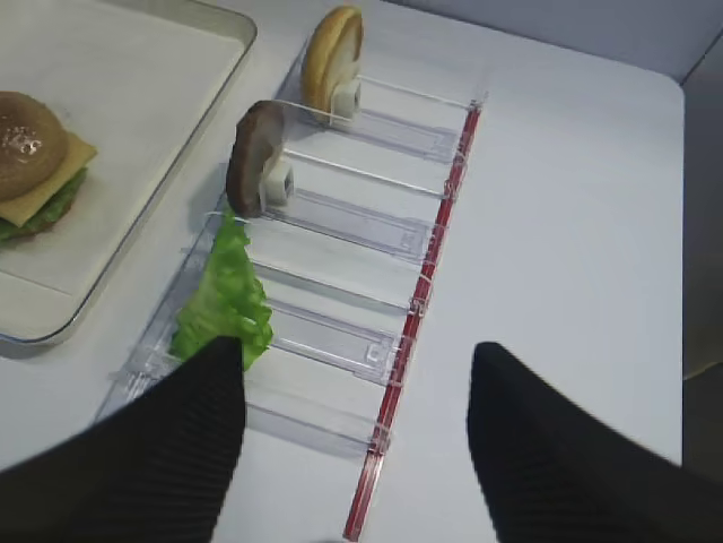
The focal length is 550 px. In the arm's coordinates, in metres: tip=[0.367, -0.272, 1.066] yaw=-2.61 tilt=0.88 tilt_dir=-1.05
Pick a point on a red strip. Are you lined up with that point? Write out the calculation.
Red strip: pixel (375, 457)
Spot straight below the gripper: (352, 492)
Offset right in the image ≈ 0.015 m
Offset up in the image ≈ 0.021 m
Image right, in the arm's axes = (cos(yaw), sin(yaw)) = (cos(-2.61), sin(-2.61)) = (-0.862, -0.507)
Image up, in the arm's axes = (-sin(yaw), cos(yaw)) = (0.507, -0.862)
Move = offset right × image right + offset up × image up = 0.015 × (-0.862, -0.507) + 0.021 × (0.507, -0.862) = (-0.002, -0.026) m
Goal = tip + move = (0.367, -0.272) + (-0.002, -0.026) = (0.365, -0.298) m
Distance to move = √((-0.002)² + (-0.026)²) = 0.026 m
Lined up (within 0.02 m)? 0.026 ≥ 0.02, so no
